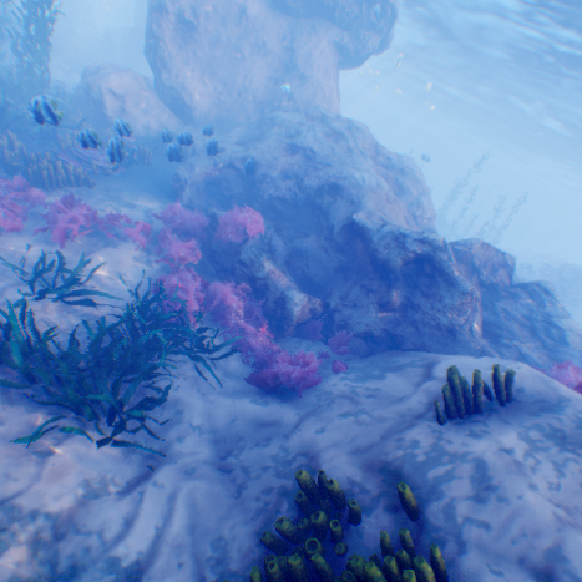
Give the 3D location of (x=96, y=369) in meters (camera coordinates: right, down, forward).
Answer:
(-3.19, 1.32, 6.69)

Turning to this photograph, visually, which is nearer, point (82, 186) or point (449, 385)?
point (449, 385)

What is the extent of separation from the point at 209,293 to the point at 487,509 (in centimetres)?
720

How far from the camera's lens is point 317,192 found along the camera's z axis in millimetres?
12197

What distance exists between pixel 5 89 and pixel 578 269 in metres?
30.1

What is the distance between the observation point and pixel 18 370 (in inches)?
235

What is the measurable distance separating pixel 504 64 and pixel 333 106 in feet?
42.6

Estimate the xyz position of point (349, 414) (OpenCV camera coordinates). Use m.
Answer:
(0.97, 2.03, 6.34)

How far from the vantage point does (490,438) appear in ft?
15.3

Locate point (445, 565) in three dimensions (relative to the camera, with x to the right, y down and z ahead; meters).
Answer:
(1.55, 2.75, 3.74)

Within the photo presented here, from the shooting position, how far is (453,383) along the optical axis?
5.13 m

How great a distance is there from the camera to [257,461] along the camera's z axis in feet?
19.2

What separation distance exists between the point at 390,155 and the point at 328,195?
257 inches

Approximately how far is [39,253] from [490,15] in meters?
22.3

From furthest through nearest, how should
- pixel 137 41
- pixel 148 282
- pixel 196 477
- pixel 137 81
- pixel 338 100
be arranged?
1. pixel 137 41
2. pixel 338 100
3. pixel 137 81
4. pixel 148 282
5. pixel 196 477

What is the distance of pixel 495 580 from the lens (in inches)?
137

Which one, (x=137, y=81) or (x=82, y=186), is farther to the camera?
(x=137, y=81)

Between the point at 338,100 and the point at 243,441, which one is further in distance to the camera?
the point at 338,100

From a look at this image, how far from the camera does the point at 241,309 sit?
9.45 meters

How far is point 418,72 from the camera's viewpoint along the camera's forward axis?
1478 inches

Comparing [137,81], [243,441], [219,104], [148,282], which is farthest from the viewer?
[219,104]

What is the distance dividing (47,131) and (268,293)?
388 inches

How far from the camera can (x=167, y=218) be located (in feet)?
36.0
